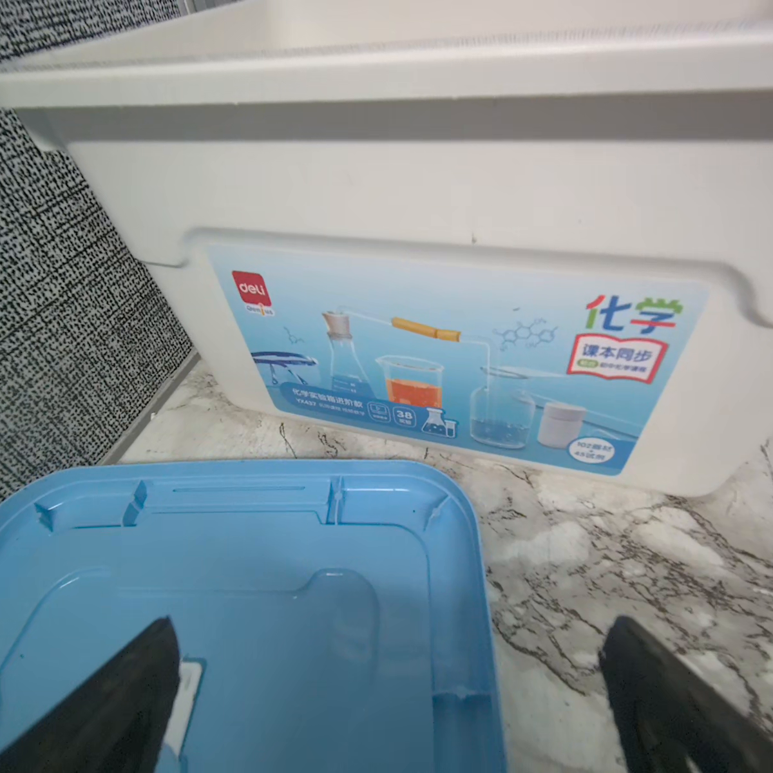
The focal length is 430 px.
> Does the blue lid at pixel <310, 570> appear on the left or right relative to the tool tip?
left
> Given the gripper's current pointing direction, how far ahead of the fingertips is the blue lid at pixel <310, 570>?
about 3.2 in
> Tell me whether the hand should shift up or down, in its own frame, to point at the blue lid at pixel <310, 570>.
down
